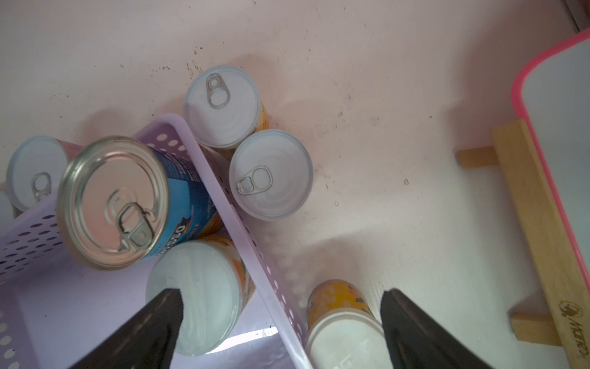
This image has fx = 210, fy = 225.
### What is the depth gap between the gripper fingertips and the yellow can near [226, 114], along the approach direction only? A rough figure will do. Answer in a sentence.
Ignoring sideways offset, the yellow can near [226, 114] is ahead of the fingertips along the gripper's pointing direction by 14 centimetres.

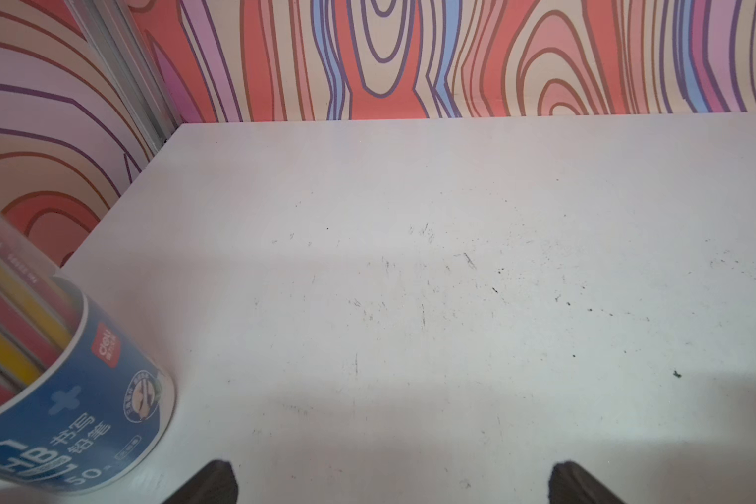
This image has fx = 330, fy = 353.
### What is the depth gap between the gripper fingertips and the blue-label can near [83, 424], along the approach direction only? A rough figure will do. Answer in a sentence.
Ignoring sideways offset, the blue-label can near [83, 424] is ahead of the fingertips along the gripper's pointing direction by 3 centimetres.

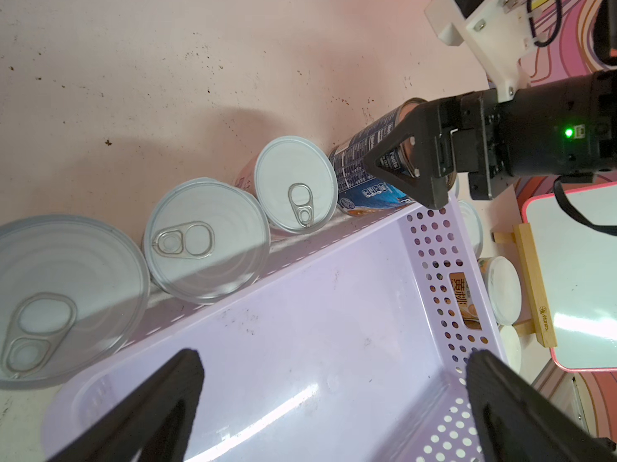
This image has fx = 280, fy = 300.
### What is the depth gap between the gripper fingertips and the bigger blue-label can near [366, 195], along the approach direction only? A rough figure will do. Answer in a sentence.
Ignoring sideways offset, the bigger blue-label can near [366, 195] is ahead of the fingertips along the gripper's pointing direction by 18 centimetres.

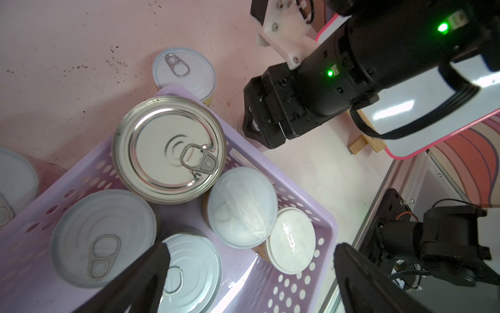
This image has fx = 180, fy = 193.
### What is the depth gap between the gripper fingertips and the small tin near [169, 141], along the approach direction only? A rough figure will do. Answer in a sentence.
Ignoring sideways offset, the small tin near [169, 141] is ahead of the fingertips along the gripper's pointing direction by 7 centimetres.

